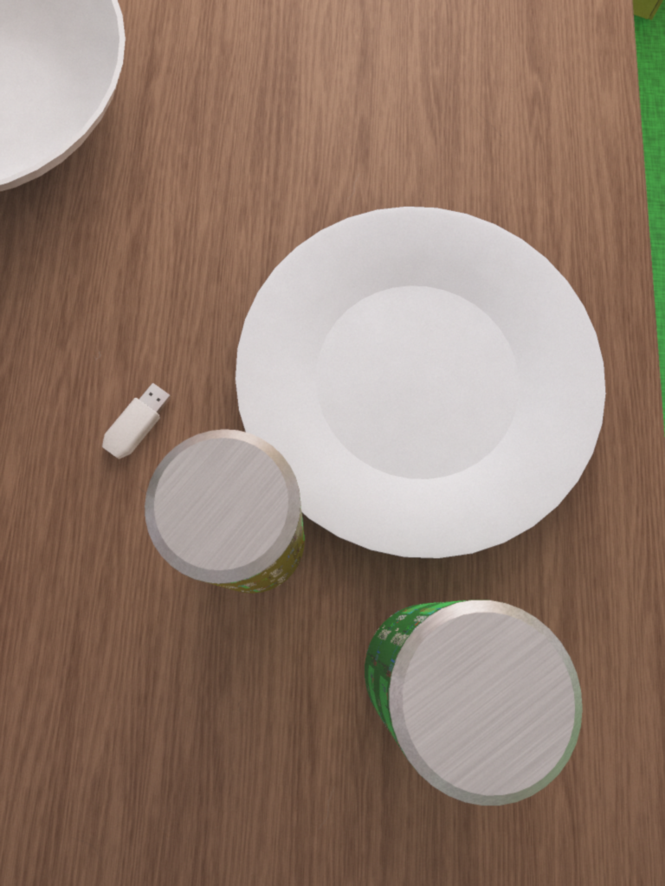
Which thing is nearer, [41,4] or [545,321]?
[545,321]

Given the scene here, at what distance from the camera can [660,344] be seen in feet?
4.038

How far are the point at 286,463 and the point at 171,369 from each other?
16.9 centimetres

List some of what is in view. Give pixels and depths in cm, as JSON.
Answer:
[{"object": "plate", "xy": [422, 381], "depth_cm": 38.1}]

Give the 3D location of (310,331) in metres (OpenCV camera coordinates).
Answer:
(-0.012, -0.062, 0.382)

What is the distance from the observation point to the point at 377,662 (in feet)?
0.931

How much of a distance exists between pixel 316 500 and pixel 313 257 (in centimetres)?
13.8

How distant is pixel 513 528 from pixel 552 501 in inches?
0.99

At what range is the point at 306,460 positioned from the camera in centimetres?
36.0

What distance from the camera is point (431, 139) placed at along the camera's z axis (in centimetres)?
42.3

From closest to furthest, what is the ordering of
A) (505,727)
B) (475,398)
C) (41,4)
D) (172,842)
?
1. (505,727)
2. (172,842)
3. (475,398)
4. (41,4)

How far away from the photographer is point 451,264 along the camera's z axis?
0.392 metres

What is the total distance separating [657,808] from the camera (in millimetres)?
336

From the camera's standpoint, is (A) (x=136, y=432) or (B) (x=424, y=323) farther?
(B) (x=424, y=323)

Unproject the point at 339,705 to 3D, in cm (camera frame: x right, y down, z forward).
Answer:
(0.4, 13.1, 34.3)

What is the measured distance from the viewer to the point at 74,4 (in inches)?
16.30

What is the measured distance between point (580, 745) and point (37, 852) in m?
0.266

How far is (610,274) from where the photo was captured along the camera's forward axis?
404 mm
